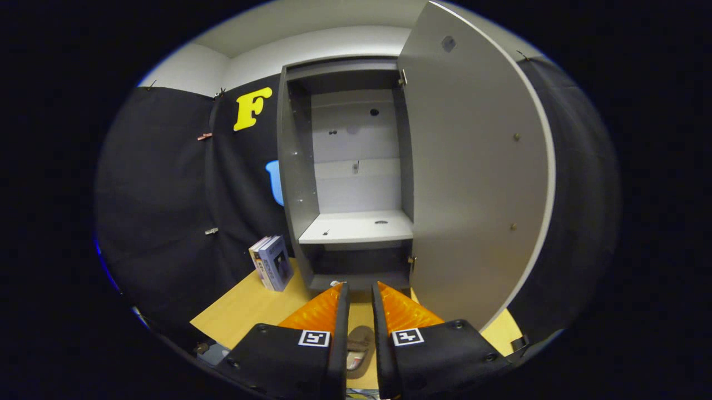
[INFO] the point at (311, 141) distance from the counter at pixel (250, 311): 0.765 meters
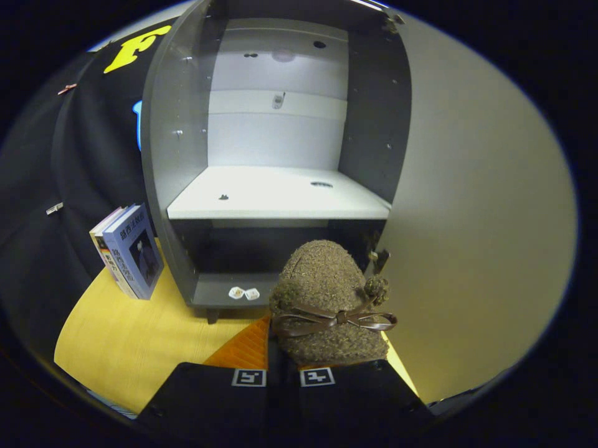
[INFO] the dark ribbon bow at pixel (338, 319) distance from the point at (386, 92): 0.398 meters
